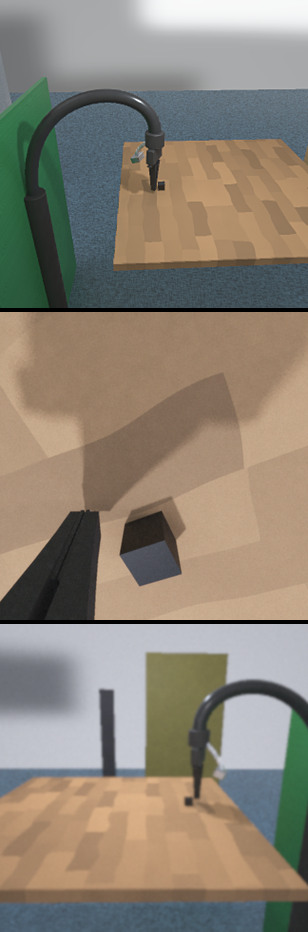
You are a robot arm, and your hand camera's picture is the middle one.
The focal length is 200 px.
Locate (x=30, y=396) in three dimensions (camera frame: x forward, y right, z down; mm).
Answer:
(102, -65, -36)

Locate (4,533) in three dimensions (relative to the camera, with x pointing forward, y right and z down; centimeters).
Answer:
(13.5, -10.4, 4.7)

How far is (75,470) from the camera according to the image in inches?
4.65

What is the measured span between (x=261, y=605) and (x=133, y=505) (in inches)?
5.51

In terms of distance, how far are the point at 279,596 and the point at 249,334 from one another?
0.18 meters

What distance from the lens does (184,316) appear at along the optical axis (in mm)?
91

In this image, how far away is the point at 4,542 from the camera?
138 mm

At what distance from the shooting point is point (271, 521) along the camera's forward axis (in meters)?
0.14

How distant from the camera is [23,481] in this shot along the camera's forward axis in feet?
0.39

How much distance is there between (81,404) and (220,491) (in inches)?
3.75

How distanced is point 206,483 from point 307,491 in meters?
0.06

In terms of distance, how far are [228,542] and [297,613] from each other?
101 mm

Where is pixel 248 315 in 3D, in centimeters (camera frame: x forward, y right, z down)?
(9.2, 4.2, -6.7)

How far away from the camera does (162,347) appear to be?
3.75 inches

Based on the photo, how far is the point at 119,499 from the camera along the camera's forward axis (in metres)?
0.13

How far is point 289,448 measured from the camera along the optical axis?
11.6cm

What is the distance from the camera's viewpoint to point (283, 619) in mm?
174
